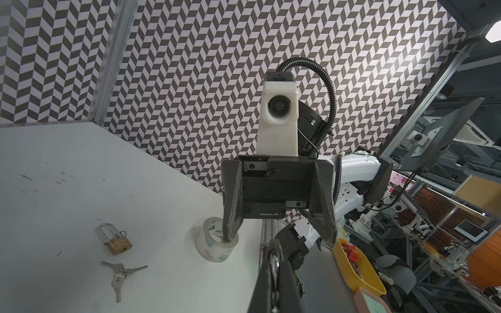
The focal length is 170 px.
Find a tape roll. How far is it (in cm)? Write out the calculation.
Location: (213, 248)
Endpoints: (200, 230), (232, 250)
Apparent size = √((232 − 200)² + (250 − 230)²) = 38 px
Physical size ≈ 9.0 cm
Depth = focal length × physical size / apparent size = 170 × 9.0 / 38 = 40.3 cm
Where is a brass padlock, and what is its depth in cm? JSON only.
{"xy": [119, 244], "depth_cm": 33.7}
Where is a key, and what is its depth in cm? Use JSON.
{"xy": [117, 282], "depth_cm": 29.6}
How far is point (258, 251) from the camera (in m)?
0.558
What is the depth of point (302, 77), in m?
0.652
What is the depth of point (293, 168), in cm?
19.1
